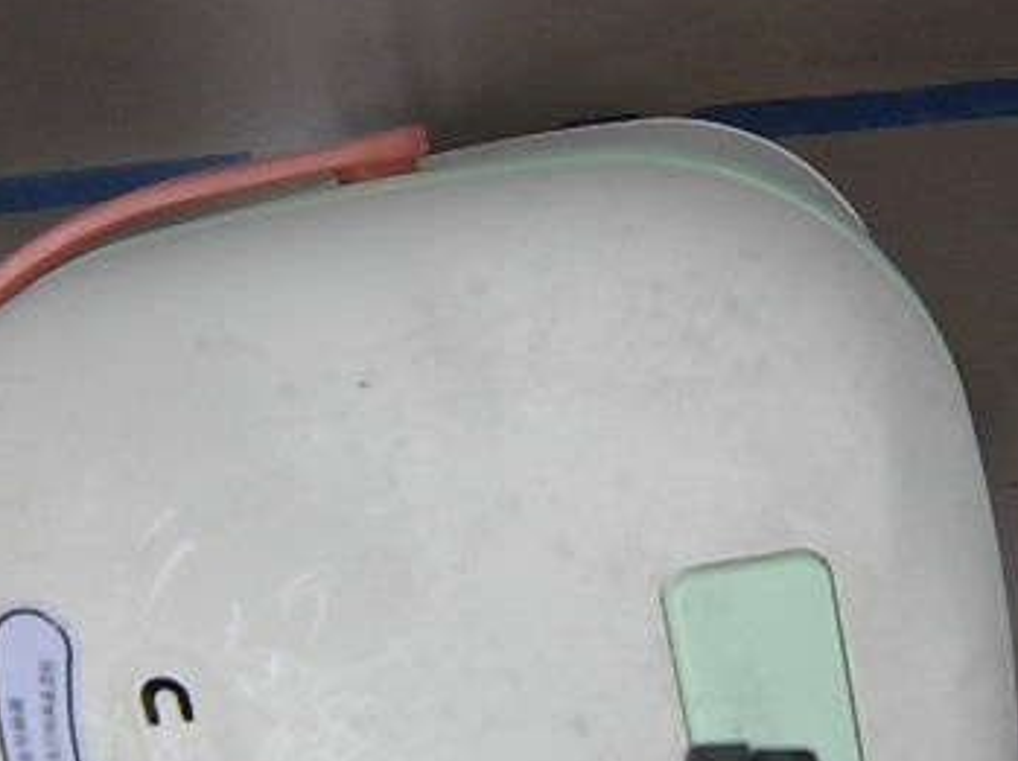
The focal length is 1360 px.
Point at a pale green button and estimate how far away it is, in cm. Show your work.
Location: (756, 639)
Opposite edges: (683, 707), (847, 679)
Span in pixels = sqrt((847 - 683)^2 + (707 - 679)^2) = 166 px
Physical span: about 2.5 cm
Depth = focal length * physical span / span in pixels = 1360 * 2.5 / 166 = 20.5 cm
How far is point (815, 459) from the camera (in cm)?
19.8
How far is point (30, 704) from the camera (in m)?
0.214
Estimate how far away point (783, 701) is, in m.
0.204
